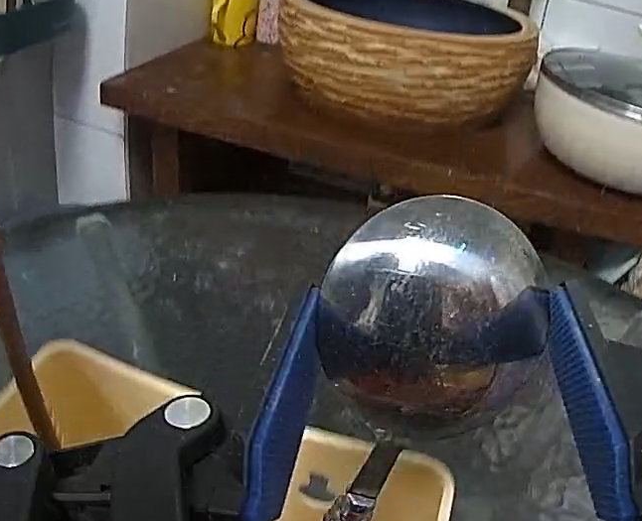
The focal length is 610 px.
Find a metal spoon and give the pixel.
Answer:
(425, 252)

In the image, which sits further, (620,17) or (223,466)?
(620,17)

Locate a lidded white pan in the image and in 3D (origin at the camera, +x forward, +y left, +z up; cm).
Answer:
(634, 123), at (61.4, -35.3, 14.8)

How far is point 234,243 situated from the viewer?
0.547 metres

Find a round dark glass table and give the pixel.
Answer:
[137, 272]

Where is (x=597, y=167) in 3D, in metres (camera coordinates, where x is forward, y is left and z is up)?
(0.677, -0.332, 0.106)

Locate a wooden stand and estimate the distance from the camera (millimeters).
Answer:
[256,103], 829 millimeters

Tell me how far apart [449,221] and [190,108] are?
2.409ft

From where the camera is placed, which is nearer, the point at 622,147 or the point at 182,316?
the point at 182,316

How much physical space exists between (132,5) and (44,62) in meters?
0.200

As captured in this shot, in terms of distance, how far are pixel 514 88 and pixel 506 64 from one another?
6.9cm

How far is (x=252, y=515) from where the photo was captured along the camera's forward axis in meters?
0.072

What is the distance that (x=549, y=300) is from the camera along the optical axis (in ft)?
0.381

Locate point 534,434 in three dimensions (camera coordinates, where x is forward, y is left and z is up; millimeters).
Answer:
(389, -139, -123)

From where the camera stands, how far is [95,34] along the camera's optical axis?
2.863 ft

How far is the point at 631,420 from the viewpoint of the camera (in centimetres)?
7.6

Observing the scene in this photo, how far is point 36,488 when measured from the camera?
0.070 metres

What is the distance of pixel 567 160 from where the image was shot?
0.717 m

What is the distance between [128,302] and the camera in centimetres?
46.6

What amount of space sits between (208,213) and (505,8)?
646 millimetres

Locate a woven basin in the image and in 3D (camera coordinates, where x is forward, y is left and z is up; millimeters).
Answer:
(410, 54), at (689, -104, 244)

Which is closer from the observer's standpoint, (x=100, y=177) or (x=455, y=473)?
(x=455, y=473)
